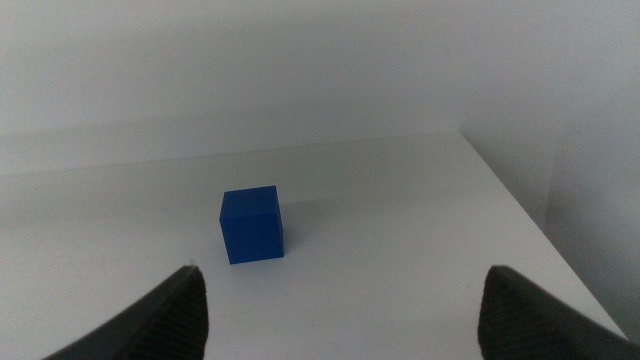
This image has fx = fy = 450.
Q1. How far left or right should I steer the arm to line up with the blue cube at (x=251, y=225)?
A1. It's 2.6 inches to the left.

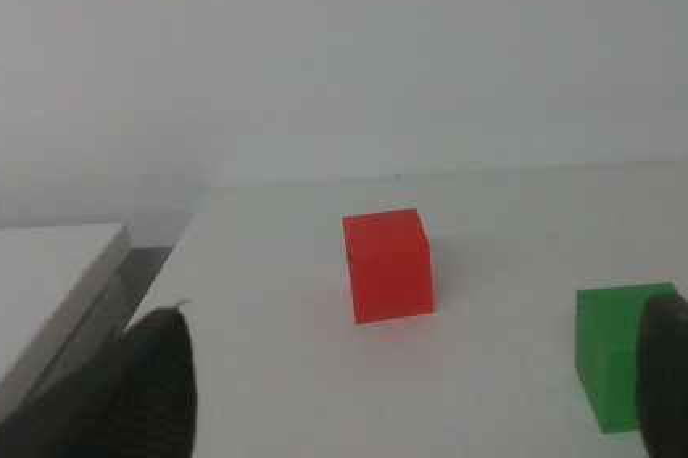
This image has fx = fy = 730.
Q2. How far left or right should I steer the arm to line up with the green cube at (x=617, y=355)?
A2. It's 3.8 inches to the right.

